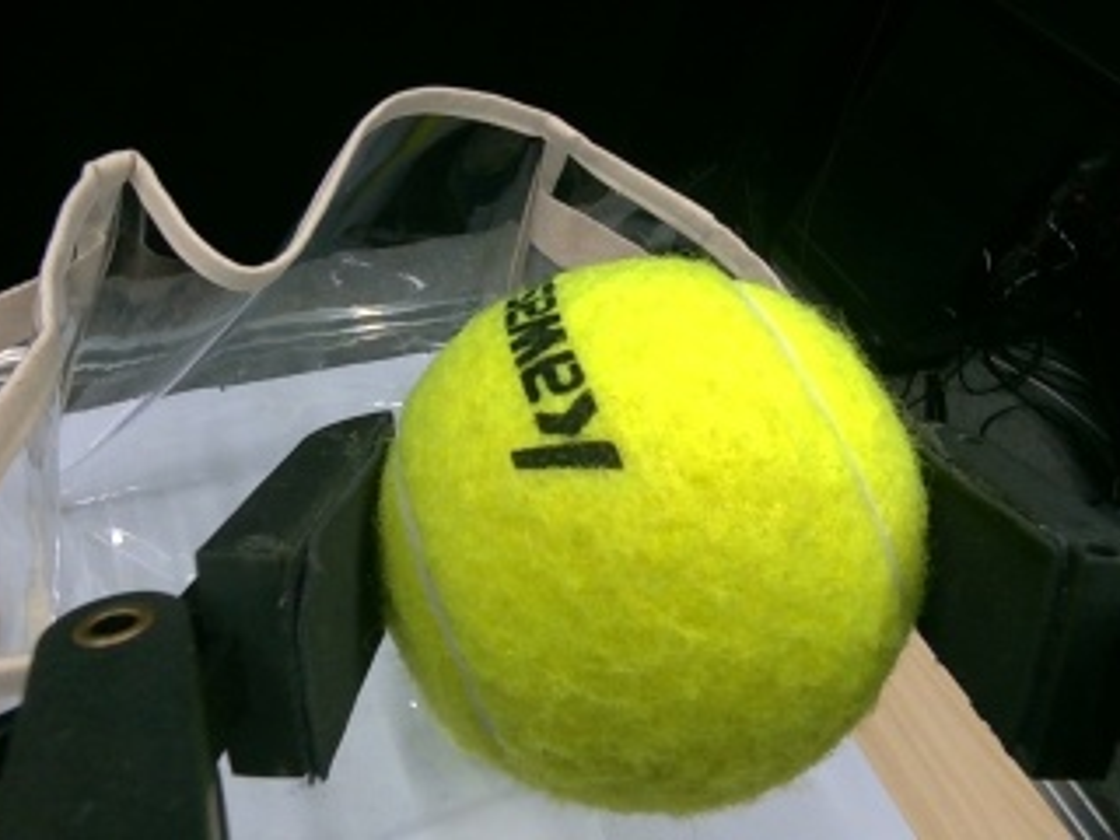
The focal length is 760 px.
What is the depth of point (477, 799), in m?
0.329
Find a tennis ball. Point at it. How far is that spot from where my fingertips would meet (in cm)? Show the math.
Where the fingertips would meet: at (636, 463), depth ≈ 11.2 cm
Tennis ball: at (652, 516), depth ≈ 6.9 cm
Forward = object depth - fingertip depth = 6.9 - 11.2 = -4.3 cm
Right of the fingertips ≈ -0.2 cm
Down from the fingertips ≈ 0.2 cm
Distance = sqrt(forward^2 + right^2 + down^2) = sqrt((-4.3)^2 + (-0.2)^2 + 0.2^2) = 4.3 cm
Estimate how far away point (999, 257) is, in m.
1.591
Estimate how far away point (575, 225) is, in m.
0.325
